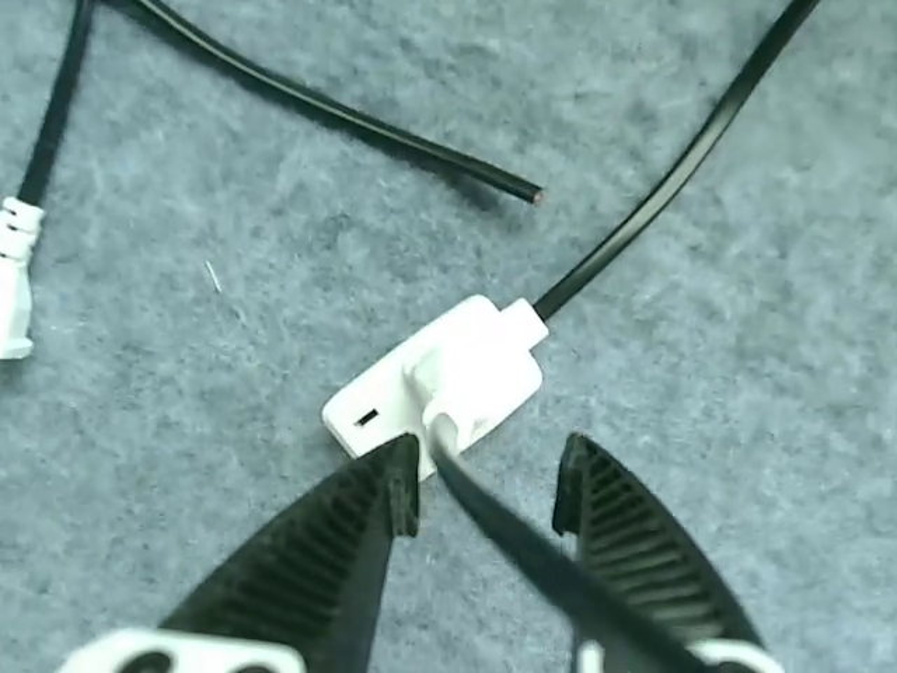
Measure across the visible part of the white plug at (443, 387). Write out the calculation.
Actual size ≈ 5.8 cm
Opposite edges: (350, 456), (540, 318)
Size in the image = √((540 - 350)² + (456 - 318)²) = 235 px
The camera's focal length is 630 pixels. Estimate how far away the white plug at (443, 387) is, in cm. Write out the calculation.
Depth = focal length × actual size / size in the image = 630 × 5.8 / 235 = 15.5 cm
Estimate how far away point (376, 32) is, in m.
0.158
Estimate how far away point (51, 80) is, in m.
0.160
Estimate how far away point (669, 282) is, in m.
0.165
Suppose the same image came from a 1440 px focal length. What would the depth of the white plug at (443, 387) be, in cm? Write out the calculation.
Depth = focal length × actual size / size in the image = 1440 × 5.8 / 235 = 35.5 cm
